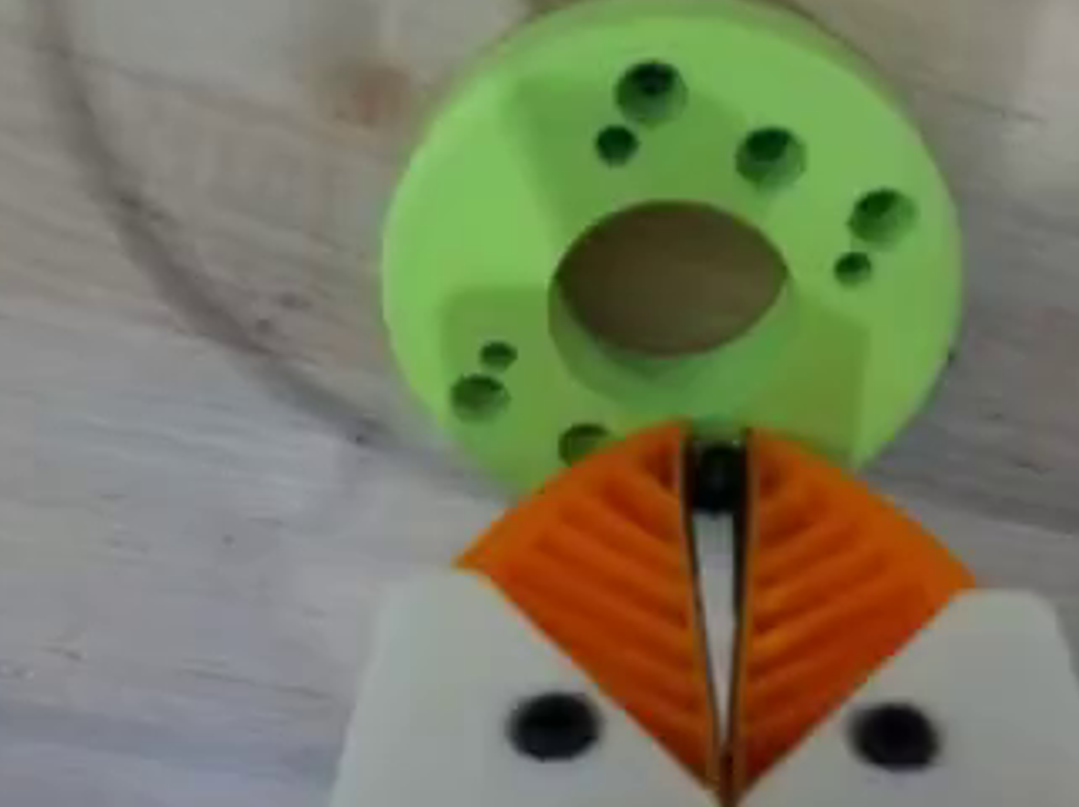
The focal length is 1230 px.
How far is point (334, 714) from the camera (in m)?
0.261
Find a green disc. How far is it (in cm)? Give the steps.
Pixel: (667, 95)
Opposite edges: (384, 252), (954, 211)
Size in the image = √((954 − 384)² + (252 − 211)²) = 571 px
True size ≈ 8.3 cm
Distance from the camera = focal length × true size ÷ size in the image = 1230 × 8.3 ÷ 571 = 17.9 cm
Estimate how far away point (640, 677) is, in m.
0.153
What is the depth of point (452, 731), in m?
0.136
